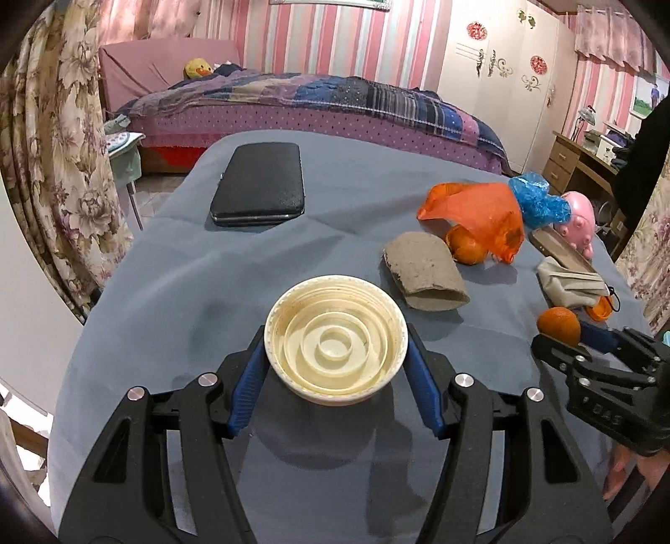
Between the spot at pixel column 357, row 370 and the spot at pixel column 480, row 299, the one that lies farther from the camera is the spot at pixel column 480, row 299.
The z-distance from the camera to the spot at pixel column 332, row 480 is 8.4 cm.
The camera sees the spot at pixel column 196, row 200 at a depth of 21.9 cm.
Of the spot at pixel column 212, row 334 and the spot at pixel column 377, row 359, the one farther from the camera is the spot at pixel column 212, row 334.
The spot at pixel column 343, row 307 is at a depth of 12.1 cm.
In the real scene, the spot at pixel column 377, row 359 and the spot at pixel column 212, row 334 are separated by 8.8 cm, point to point.
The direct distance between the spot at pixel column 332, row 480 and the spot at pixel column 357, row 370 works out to 5.3 cm.
